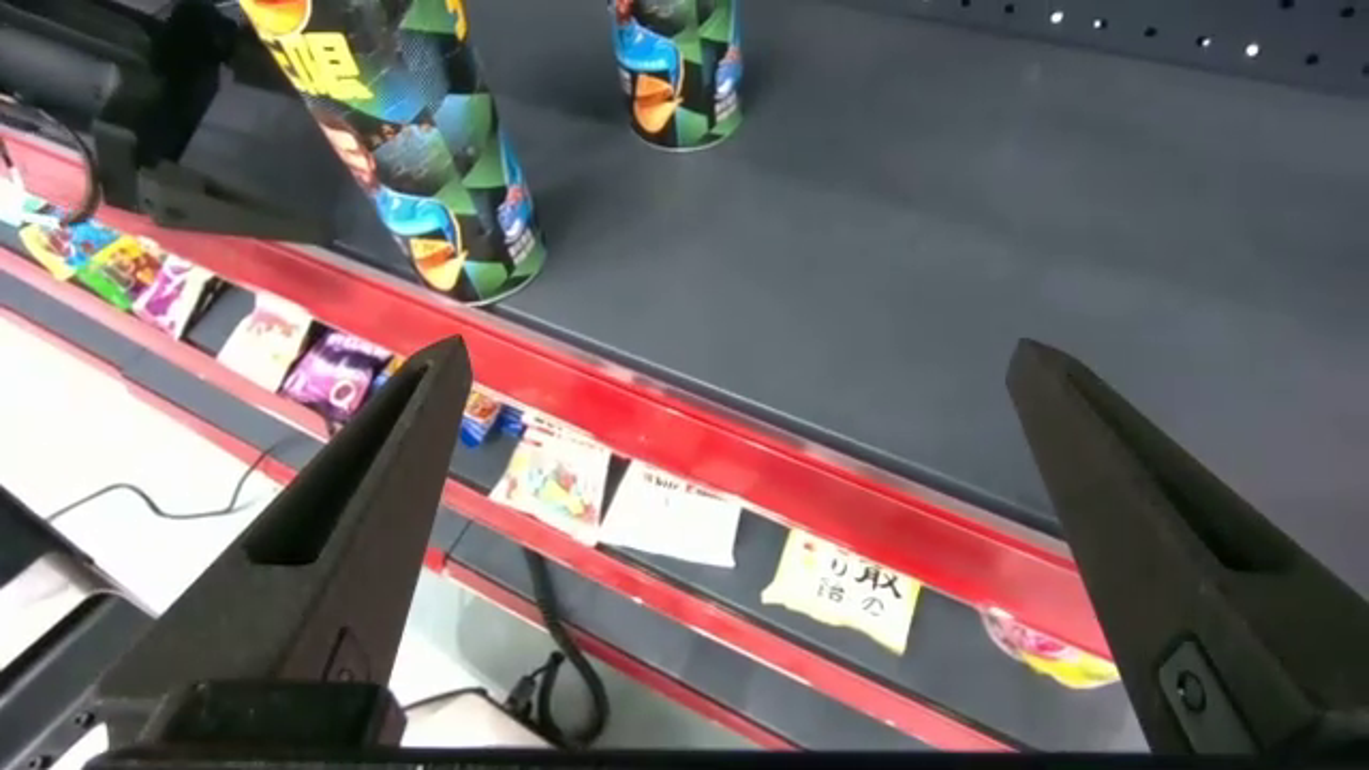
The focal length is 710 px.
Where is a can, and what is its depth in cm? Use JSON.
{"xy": [377, 63], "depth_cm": 22.1}
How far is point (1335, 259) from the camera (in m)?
0.30
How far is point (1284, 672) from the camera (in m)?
0.07
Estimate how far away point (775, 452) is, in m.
0.29
